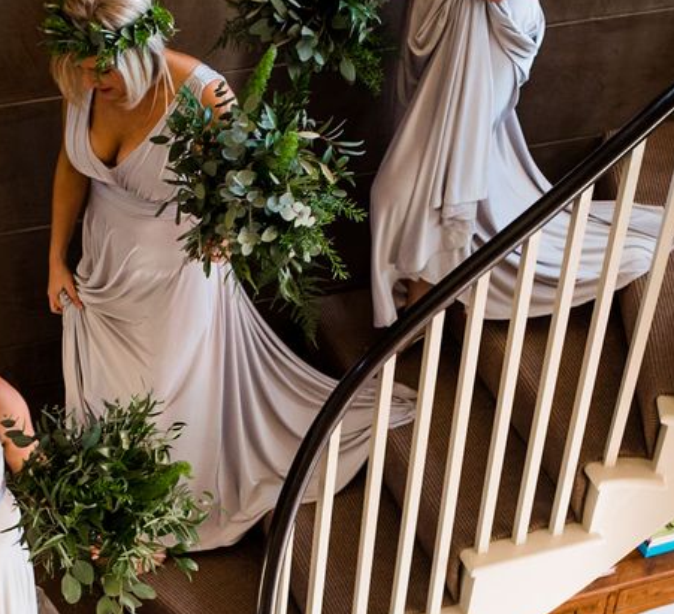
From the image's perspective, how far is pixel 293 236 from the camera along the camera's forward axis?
319cm

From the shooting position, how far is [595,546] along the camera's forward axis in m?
3.57

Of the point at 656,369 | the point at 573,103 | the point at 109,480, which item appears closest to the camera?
the point at 109,480

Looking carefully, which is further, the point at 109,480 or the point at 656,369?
the point at 656,369

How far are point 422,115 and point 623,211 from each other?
3.00 ft

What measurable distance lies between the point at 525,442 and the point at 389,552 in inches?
19.0

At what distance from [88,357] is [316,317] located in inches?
29.4

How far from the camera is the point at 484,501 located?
3369mm

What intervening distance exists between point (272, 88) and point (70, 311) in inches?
34.4

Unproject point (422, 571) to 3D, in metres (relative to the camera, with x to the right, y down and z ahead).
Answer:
(0.23, 0.71, 3.72)

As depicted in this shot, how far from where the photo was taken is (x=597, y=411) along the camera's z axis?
3.71 metres

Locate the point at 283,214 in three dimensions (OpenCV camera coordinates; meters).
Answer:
(-0.12, -0.21, 3.15)

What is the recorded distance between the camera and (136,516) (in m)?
3.01

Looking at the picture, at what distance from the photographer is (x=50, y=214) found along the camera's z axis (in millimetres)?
4054

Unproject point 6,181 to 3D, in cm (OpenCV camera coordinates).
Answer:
(-94, -36, 394)

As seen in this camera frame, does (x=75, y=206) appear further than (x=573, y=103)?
No

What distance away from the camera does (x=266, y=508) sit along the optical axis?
3.98 m

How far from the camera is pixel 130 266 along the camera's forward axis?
368 cm

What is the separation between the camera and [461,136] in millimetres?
3785

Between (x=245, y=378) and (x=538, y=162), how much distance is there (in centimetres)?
136

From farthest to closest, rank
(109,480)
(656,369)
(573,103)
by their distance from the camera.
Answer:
(573,103) > (656,369) > (109,480)

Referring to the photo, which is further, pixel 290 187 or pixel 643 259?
pixel 643 259

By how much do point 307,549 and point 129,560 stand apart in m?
0.90
